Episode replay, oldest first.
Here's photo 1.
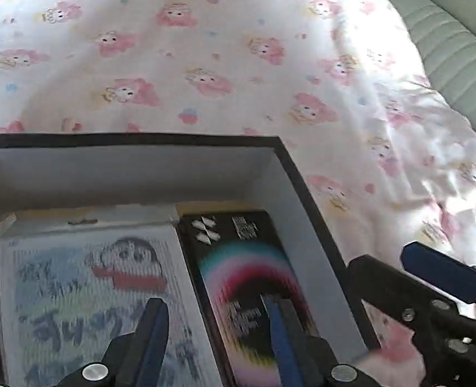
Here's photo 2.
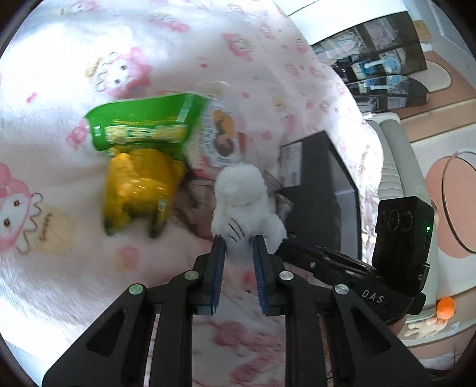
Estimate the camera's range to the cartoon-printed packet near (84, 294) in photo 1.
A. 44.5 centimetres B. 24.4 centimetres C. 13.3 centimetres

B

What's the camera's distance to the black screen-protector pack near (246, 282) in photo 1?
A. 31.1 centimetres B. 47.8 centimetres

A

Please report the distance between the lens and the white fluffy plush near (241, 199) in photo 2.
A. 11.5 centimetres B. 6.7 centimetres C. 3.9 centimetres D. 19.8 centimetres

A

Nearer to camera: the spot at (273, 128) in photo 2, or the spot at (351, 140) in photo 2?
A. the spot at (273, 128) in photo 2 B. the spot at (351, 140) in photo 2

A

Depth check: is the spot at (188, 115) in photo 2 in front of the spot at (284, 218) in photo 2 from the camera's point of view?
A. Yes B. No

A

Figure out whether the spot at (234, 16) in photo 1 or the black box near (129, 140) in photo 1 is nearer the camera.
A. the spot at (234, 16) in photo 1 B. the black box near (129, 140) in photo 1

B

